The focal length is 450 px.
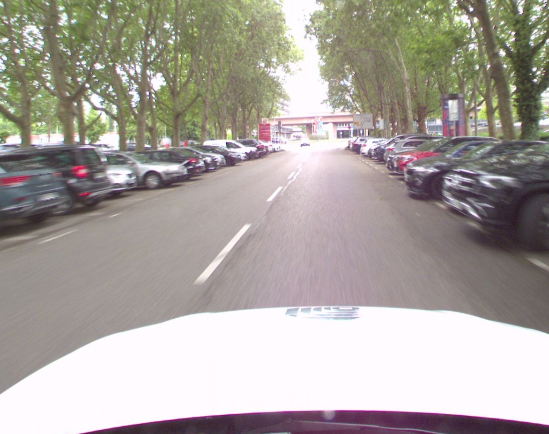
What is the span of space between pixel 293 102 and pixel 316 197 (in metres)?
65.1

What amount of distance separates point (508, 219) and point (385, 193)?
5932 millimetres

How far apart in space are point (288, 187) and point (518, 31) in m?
25.0

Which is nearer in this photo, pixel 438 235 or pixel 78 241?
pixel 438 235

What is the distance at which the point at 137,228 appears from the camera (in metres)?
8.91

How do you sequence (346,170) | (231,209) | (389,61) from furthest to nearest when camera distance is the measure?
1. (389,61)
2. (346,170)
3. (231,209)

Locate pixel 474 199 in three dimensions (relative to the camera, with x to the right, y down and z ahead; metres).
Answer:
(2.88, -0.23, 6.34)

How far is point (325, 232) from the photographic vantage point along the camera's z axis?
741cm

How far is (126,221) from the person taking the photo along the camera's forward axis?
31.5 ft

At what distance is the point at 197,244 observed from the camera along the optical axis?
22.9ft

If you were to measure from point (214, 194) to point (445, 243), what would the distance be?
26.8ft

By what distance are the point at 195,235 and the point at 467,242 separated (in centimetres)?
422

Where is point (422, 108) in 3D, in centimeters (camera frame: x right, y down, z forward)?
(2209, -1572, 6406)

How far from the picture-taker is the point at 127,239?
7824mm

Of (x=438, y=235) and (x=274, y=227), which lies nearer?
(x=438, y=235)

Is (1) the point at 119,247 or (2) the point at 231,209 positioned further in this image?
(2) the point at 231,209

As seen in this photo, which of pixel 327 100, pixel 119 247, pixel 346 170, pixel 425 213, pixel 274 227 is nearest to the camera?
pixel 119 247

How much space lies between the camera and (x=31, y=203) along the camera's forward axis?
359 inches

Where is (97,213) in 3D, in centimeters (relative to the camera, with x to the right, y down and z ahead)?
(-415, -15, 1140)

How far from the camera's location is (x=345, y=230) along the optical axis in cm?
746

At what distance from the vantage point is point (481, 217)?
6.11 meters

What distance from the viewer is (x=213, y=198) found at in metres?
12.6

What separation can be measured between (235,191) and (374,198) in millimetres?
4695
